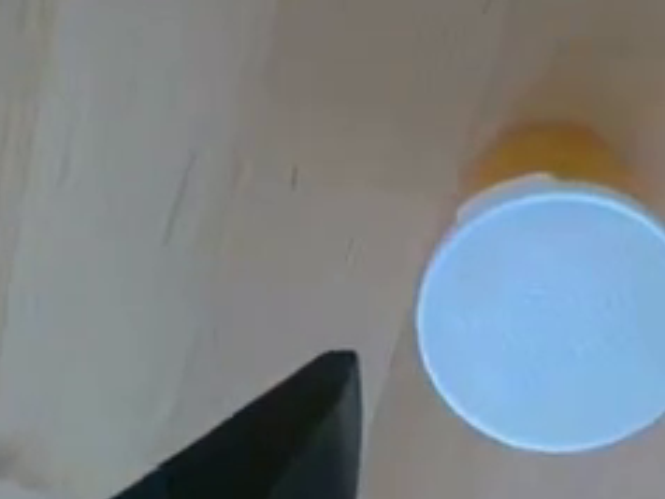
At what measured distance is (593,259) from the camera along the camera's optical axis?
0.14m

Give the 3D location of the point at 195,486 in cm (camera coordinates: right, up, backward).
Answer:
(-1.1, -1.9, -7.4)

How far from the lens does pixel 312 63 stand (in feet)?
0.65

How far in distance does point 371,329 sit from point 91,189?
0.07 m

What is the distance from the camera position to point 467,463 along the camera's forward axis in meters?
0.22

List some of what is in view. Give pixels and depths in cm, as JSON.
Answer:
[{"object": "orange medicine bottle", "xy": [559, 318], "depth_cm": 13.9}]

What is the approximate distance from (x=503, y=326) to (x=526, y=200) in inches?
0.81

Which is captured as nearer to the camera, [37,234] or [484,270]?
[484,270]

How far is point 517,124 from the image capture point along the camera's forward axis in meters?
0.20

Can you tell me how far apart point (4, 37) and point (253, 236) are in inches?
2.73

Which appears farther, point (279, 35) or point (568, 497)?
point (568, 497)

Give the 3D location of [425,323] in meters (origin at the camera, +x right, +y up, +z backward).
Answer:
(0.015, -0.012, -0.143)

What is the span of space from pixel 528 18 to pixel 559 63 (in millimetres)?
11

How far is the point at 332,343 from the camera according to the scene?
22.0 centimetres

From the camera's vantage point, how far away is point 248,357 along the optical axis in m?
0.23

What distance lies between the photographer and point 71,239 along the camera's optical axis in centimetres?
22.3

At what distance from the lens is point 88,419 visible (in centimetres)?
23.9

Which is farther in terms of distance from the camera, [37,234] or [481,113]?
[37,234]
